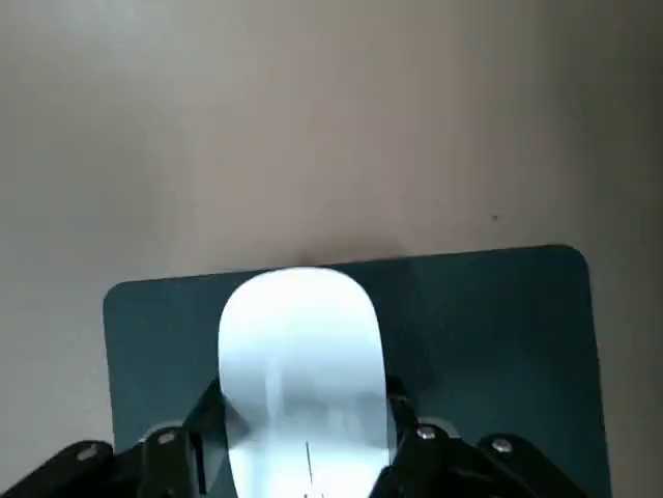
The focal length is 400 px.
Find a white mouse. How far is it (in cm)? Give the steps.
Position in the image: (300, 352)
Edge pixels: (223, 395), (384, 376)
Span in pixels = √((384 − 223)² + (395 − 376)²) = 162 px
Physical span ≈ 5.7 cm
Distance from the camera = focal length × physical span / span in pixels = 400 × 5.7 / 162 = 14.1 cm
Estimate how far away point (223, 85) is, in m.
0.177
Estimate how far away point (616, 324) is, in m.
0.159
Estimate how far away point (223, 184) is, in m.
0.176
